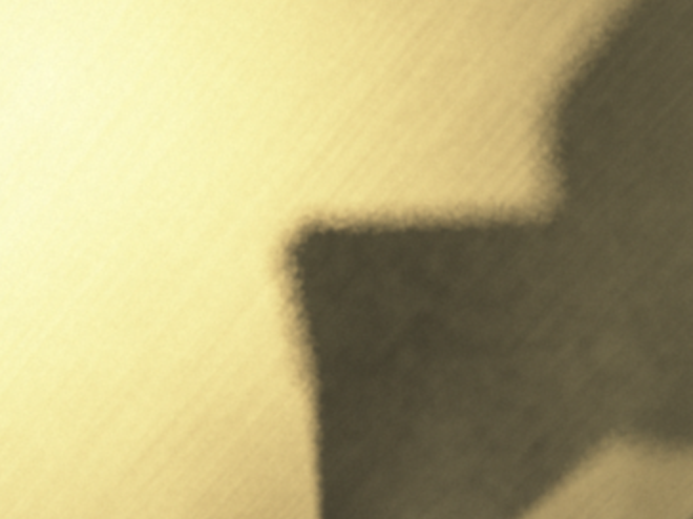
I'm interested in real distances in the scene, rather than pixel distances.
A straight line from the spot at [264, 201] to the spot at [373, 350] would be 1.9 cm long.
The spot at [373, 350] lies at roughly 11.7 cm from the camera.
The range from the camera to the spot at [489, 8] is 10.3 cm.
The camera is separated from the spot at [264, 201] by 11.2 cm.
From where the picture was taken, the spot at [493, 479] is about 12.2 cm away.
